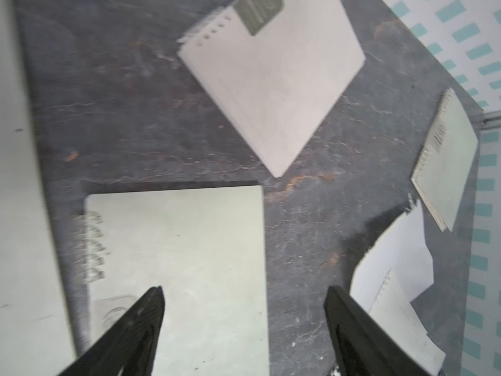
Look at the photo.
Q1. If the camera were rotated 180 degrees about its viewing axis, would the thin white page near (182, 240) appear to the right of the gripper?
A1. Yes

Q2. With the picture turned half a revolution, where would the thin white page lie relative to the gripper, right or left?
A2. Right

